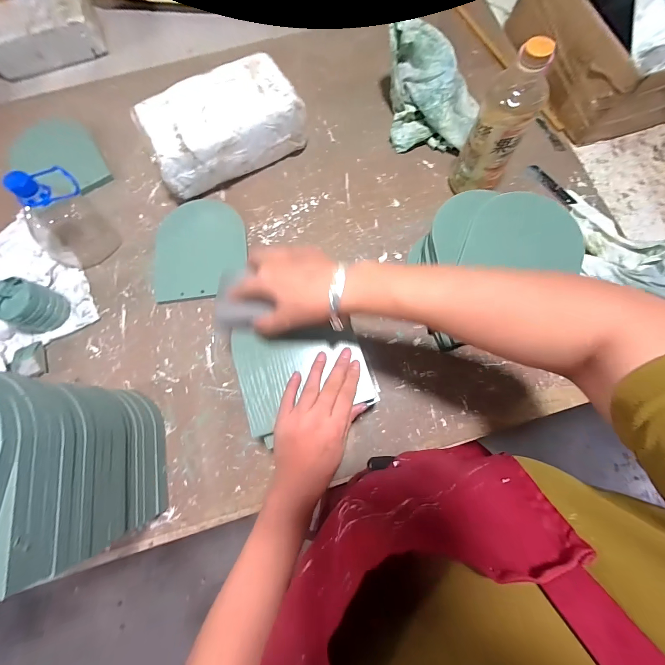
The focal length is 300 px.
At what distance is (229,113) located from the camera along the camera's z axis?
445mm

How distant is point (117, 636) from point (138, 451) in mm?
1441

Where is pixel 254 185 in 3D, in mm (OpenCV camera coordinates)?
(-140, -266, 542)

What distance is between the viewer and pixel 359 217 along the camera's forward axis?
51.8cm

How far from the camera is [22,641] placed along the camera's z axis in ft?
4.122

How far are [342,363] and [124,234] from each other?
0.452 meters

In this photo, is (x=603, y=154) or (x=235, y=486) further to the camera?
(x=603, y=154)

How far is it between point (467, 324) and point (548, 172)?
0.497 metres

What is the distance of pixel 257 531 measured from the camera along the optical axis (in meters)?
0.296

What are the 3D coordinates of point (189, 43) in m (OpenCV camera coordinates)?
(-0.299, -0.605, 0.628)

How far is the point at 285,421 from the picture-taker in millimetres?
318

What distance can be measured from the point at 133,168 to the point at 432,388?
65.0cm

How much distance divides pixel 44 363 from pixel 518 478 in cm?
62.6

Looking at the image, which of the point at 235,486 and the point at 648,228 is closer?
the point at 235,486

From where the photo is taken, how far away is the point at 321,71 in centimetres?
60.1

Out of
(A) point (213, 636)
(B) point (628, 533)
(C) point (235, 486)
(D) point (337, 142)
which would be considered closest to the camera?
(B) point (628, 533)

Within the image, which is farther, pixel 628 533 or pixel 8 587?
pixel 8 587

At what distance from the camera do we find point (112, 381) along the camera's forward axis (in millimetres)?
456

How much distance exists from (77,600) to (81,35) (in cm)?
187.2

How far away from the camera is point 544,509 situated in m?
0.188

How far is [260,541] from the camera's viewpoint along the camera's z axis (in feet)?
0.952

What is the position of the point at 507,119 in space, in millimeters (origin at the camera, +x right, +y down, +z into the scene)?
(223, -273, 383)

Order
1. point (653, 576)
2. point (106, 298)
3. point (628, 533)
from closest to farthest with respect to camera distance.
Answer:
point (653, 576) < point (628, 533) < point (106, 298)
